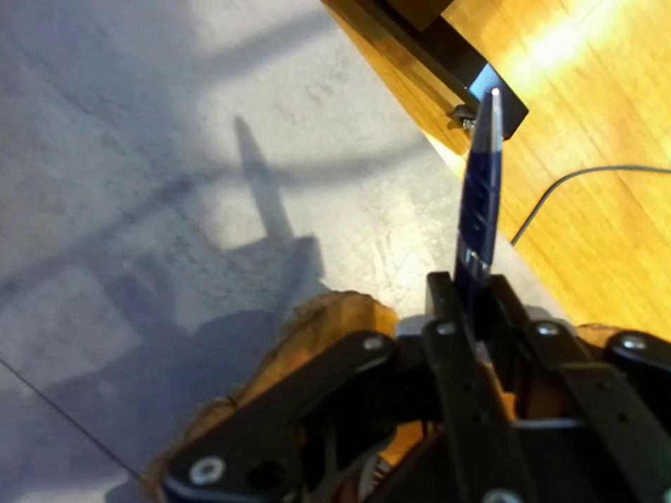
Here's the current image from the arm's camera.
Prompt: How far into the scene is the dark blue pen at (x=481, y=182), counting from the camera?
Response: Depth: 147 millimetres.

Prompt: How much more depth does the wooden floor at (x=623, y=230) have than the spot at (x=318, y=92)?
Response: Around 975 millimetres, I think.

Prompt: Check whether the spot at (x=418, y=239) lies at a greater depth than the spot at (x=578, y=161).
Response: no

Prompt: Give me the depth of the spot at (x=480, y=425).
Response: 85 millimetres or so.

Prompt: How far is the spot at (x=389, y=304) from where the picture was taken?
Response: 276 millimetres, roughly.

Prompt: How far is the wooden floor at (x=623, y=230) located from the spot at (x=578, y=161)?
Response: Close to 217 millimetres.

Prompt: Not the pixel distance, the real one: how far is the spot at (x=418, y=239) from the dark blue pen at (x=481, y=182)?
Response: About 131 millimetres apart.

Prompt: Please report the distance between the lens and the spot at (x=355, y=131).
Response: 267 millimetres or so.

